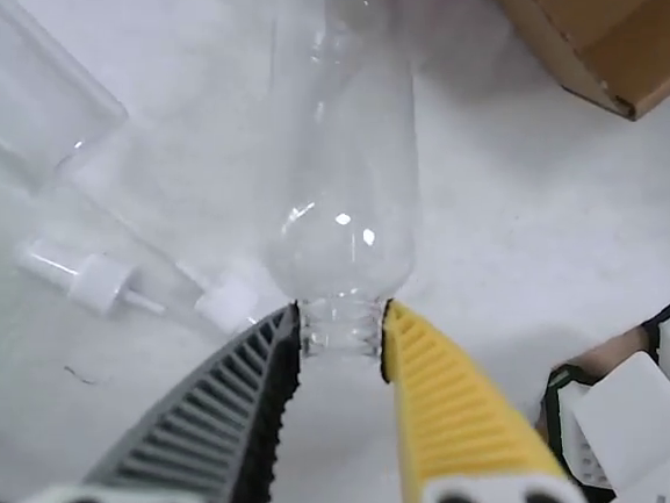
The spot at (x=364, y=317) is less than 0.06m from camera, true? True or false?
False.

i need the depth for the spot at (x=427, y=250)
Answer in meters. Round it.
Approximately 0.22m.

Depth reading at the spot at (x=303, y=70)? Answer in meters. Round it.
Approximately 0.18m.

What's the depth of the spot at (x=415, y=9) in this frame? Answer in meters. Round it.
Approximately 0.18m.

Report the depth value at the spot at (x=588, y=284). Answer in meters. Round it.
Approximately 0.23m.

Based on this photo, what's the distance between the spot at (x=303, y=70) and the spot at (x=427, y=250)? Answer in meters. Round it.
Approximately 0.09m.

